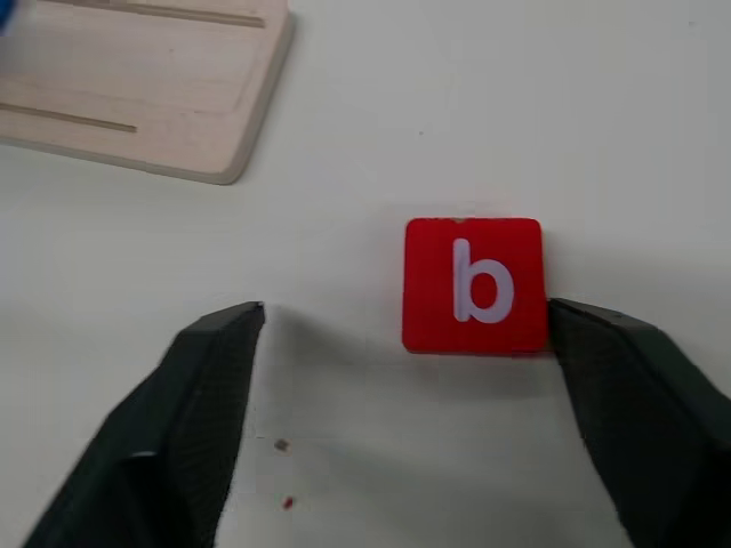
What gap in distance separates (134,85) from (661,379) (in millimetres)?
151

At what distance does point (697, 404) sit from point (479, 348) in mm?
41

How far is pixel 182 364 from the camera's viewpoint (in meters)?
0.069

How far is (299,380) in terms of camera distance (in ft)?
0.356

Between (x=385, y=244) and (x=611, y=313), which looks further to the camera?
(x=385, y=244)

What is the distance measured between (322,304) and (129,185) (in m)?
0.072

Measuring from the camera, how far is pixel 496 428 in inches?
3.97

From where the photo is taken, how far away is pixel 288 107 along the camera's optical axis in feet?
0.440

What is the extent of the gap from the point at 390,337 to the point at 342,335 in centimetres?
1.2

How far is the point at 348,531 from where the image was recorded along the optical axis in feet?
0.322

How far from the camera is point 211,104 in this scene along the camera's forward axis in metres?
0.131

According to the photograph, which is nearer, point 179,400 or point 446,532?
point 179,400

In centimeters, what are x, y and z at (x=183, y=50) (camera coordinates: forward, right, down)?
(13.6, -5.4, -6.8)

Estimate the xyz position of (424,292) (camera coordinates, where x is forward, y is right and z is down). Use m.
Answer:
(0.099, 0.014, 0.004)

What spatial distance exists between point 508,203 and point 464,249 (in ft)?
0.082

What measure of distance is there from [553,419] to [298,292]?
2.63 inches

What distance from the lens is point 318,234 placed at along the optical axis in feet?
0.396

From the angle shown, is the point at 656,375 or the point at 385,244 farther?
the point at 385,244

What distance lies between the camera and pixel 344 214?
0.399 ft

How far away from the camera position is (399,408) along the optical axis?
10.4 cm

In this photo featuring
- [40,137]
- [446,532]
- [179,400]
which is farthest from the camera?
[40,137]

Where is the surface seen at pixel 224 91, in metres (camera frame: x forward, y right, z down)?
(0.131, -0.040, -0.053)

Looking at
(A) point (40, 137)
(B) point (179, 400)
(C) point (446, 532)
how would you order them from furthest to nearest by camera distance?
(A) point (40, 137) → (C) point (446, 532) → (B) point (179, 400)
